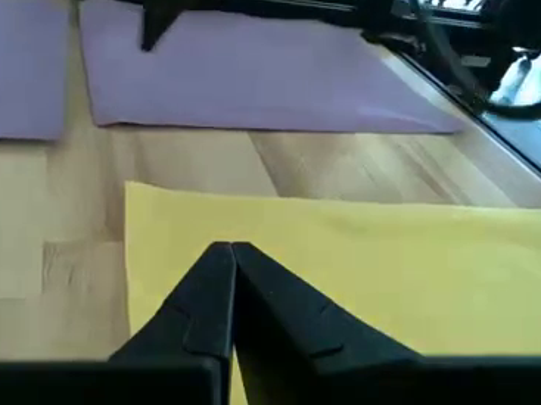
The depth of pixel (515,40) exceeds that of pixel (238,388) by 19 inches.
From the lens, pixel (61,287) is about 8 inches away.
In the comparison between pixel (381,61) and pixel (332,329), the closer to the camera is pixel (332,329).
The image puts pixel (239,224) at a depth of 10 inches.
Measured from the camera, pixel (37,332) is 7 inches away.
Straight-line distance, pixel (37,332) to pixel (381,61): 18 inches.
